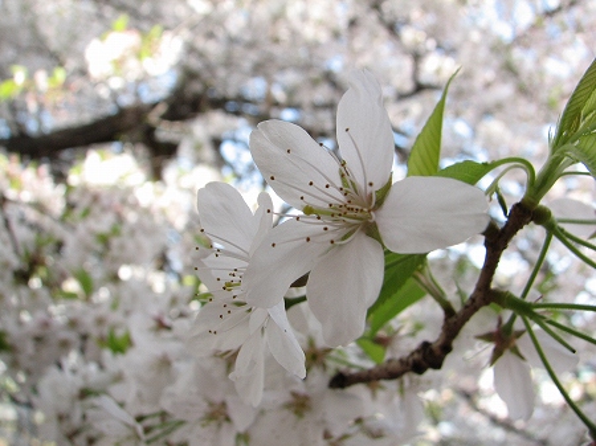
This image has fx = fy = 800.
### Q: distance between the white petal at pixel 366,133 and the small green leaflet at pixel 429,140? Measure in mm. Tell me briefly.
roughly 16 mm

### how long is the white petal at pixel 366,133
Measure in mm. Tell me briefly.
around 18 mm

### Could you estimate how far the brown branch at pixel 453,322 is from the camera? Measure in mm. Tell me briefly.
Close to 141 mm.

### Tell me the distance from the viewpoint to the white petal at pixel 366,133. Measure in mm. Tell me briefly.
Somewhere near 121 mm.

### Depth estimate for the small green leaflet at pixel 429,140, please. Measure in mm. Tell me briefly.
About 131 mm from the camera.

